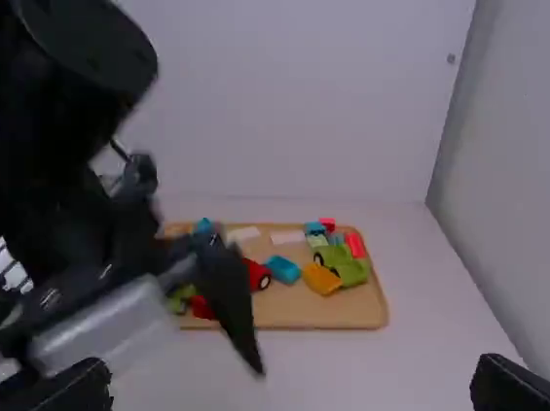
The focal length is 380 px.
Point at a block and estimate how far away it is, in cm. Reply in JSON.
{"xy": [318, 277], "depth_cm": 59.6}
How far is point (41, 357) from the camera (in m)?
0.119
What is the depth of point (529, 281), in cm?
54.2
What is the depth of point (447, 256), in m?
0.702
